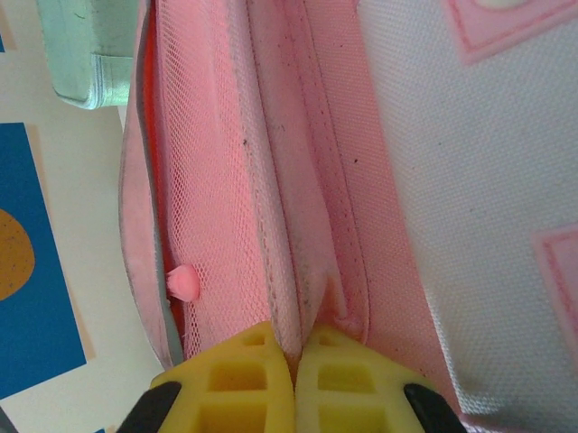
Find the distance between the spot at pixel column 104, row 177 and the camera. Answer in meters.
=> approximately 0.623 meters
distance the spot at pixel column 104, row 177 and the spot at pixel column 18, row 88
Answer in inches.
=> approximately 7.0 inches
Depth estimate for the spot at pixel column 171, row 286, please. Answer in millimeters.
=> approximately 138 millimeters
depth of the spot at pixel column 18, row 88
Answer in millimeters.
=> approximately 548 millimeters
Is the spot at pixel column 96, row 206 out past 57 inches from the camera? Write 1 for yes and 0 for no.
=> 0
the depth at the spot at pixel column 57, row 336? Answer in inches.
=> approximately 22.8 inches
